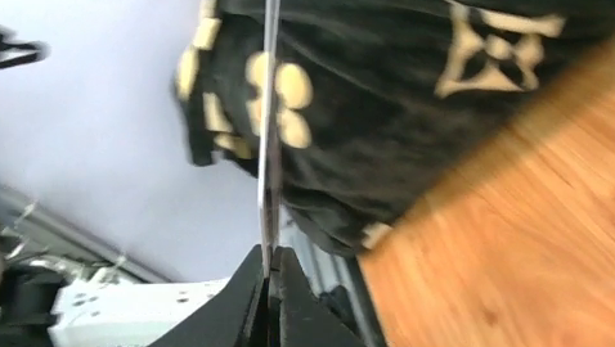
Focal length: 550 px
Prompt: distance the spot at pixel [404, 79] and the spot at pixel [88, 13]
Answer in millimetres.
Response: 409 mm

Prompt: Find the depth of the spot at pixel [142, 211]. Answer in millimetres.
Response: 850 mm

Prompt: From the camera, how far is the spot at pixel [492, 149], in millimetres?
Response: 657 mm

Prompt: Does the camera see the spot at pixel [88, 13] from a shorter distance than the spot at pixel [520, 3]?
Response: nope

